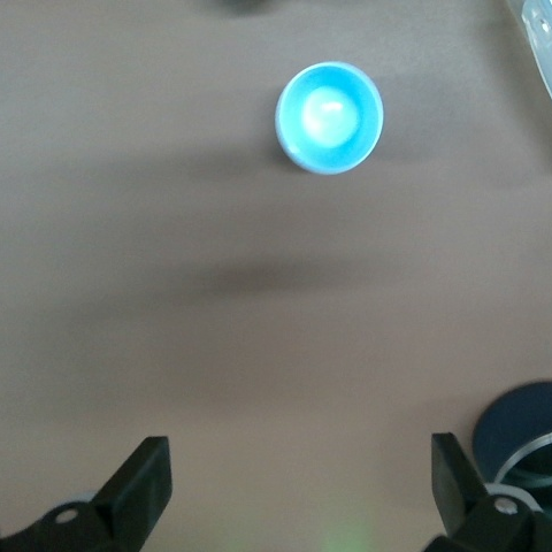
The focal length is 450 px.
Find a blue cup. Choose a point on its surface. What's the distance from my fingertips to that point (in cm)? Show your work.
Where the fingertips would meet: pixel (302, 439), depth: about 16.4 cm
Blue cup: pixel (330, 104), depth: about 38.6 cm
Forward = object depth - fingertip depth = 38.6 - 16.4 = 22.2 cm
Right of the fingertips: about 1.0 cm
Down from the fingertips: about -21.1 cm
Straight-line distance = sqrt(forward^2 + right^2 + down^2) = sqrt(22.2^2 + 1.0^2 + (-21.1)^2) = 30.6 cm
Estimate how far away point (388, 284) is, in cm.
45.7
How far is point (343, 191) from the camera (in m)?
0.42
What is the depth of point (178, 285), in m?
0.46
